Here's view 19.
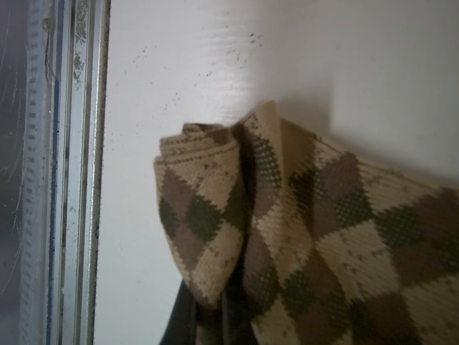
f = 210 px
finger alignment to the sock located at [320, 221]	right by 48 mm / up by 28 mm
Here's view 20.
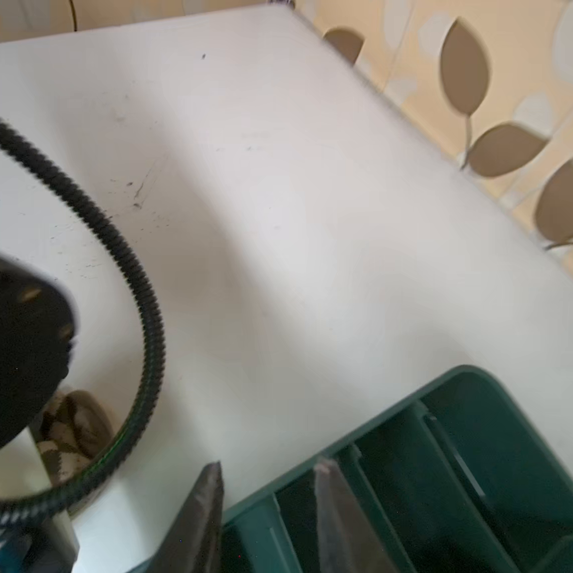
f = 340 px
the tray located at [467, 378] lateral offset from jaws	right by 152 mm
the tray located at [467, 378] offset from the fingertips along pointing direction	136 mm
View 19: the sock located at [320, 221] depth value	85 mm
